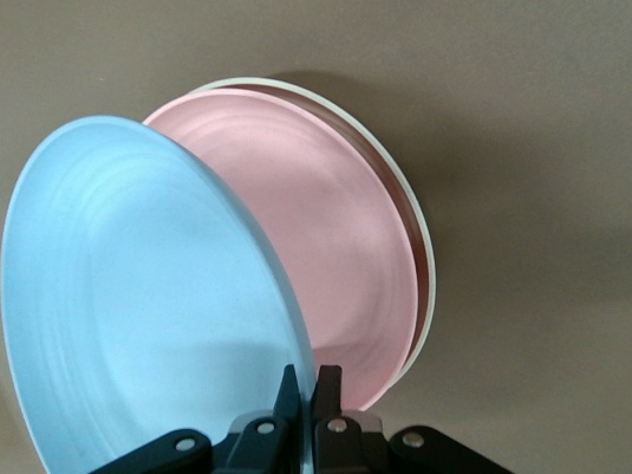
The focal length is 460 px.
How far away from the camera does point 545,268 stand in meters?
0.21

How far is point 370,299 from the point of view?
246mm

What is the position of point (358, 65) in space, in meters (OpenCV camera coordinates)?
(0.021, -0.086, 0.225)

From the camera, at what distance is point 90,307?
22.6 centimetres

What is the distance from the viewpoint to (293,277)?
264 millimetres

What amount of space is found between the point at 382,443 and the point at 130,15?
0.933ft

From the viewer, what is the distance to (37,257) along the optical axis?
21.9 cm

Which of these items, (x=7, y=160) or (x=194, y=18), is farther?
(x=7, y=160)

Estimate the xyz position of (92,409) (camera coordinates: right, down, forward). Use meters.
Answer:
(-0.108, 0.083, 0.229)

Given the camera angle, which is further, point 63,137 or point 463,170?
point 463,170

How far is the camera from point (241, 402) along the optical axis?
191 mm

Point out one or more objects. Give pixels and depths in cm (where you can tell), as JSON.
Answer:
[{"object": "pink plate", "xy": [317, 259], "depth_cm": 25.3}, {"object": "beige plate", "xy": [417, 234]}, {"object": "blue plate", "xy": [141, 306], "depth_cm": 21.2}]

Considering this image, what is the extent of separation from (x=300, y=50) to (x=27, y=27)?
0.23m

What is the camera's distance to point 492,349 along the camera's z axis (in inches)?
9.35

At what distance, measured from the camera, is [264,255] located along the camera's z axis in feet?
0.47

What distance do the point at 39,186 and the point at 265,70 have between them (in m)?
0.12

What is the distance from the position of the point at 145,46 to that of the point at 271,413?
24.7cm

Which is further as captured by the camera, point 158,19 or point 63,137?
point 158,19
